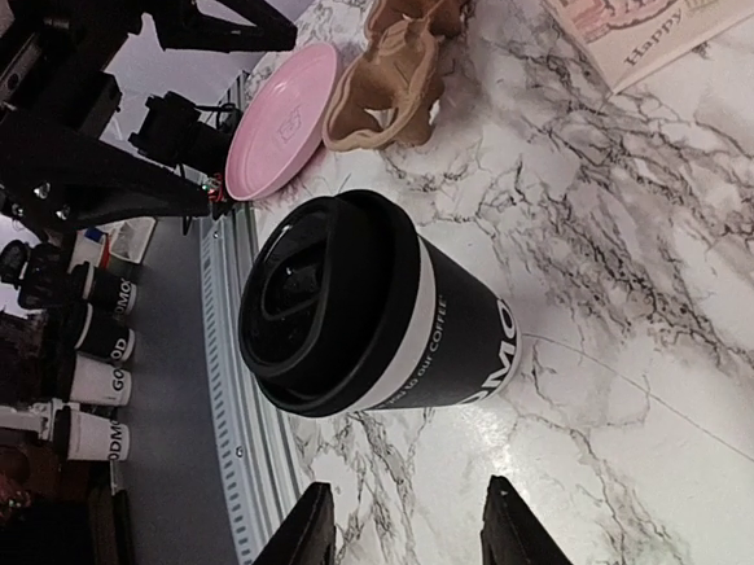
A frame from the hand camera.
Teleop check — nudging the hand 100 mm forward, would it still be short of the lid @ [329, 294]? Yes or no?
No.
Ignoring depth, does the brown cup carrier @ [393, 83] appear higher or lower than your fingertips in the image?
Higher.
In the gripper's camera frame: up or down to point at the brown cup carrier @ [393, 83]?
Up.
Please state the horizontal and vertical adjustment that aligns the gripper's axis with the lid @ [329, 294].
Left 23 mm and up 25 mm.
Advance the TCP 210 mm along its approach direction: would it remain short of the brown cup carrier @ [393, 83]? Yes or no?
Yes.
